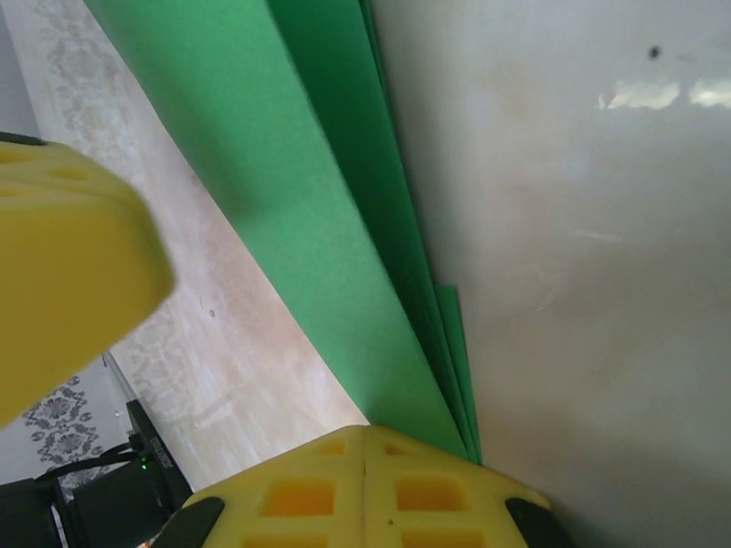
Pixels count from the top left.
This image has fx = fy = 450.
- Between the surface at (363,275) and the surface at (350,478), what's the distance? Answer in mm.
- roughly 31 mm
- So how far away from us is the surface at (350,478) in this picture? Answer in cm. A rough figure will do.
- roughly 7 cm
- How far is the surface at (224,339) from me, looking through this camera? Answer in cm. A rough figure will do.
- roughly 16 cm
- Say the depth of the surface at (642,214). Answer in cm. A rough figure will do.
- roughly 5 cm
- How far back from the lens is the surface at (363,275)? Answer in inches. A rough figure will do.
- roughly 3 in
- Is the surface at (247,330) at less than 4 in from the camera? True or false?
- false
